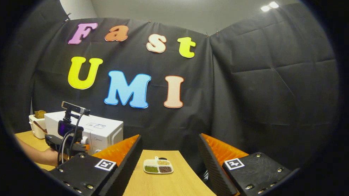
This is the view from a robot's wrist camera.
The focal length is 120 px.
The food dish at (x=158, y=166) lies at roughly 538 mm from the camera.
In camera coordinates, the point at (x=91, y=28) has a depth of 765 mm.
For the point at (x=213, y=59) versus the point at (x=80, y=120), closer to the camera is the point at (x=80, y=120).
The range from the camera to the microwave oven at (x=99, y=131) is 396 mm.
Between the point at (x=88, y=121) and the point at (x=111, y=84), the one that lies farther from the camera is the point at (x=111, y=84).
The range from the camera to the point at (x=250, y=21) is 550 mm.
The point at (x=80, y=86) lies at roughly 735 mm from the camera.
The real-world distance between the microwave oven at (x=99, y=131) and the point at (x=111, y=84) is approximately 568 mm.
